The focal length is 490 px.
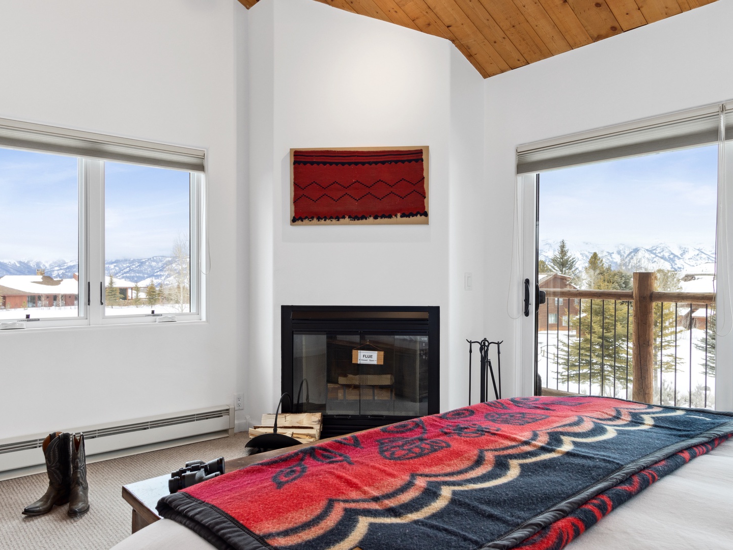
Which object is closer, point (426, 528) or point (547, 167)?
point (426, 528)

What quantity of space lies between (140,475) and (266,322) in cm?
115

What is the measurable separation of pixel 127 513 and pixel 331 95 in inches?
103

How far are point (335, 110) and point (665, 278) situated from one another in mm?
2232

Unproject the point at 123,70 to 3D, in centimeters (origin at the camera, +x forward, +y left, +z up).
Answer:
(306, 151, 127)

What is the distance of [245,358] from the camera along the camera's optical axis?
11.7ft

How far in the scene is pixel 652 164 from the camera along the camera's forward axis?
287 centimetres

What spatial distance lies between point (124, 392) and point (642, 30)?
3.72 metres

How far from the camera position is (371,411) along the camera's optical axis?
3182 mm

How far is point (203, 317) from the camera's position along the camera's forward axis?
3451 millimetres

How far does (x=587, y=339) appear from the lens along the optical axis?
3.18m

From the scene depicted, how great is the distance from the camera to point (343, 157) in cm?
318

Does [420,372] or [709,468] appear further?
[420,372]

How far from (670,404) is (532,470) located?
229 cm

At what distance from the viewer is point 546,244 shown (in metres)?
3.39

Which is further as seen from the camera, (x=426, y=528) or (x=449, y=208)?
(x=449, y=208)

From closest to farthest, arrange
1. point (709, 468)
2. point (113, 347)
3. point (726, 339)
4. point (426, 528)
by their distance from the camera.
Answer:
point (426, 528)
point (709, 468)
point (726, 339)
point (113, 347)

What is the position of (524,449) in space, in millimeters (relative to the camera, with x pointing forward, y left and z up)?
(1151, -367, -406)

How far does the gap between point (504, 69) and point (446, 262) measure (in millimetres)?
1476

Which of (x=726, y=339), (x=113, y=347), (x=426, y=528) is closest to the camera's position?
(x=426, y=528)

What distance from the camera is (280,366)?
127 inches

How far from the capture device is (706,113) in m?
2.59

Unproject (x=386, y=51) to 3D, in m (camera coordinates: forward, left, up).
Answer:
(3.24, -0.13, 1.47)
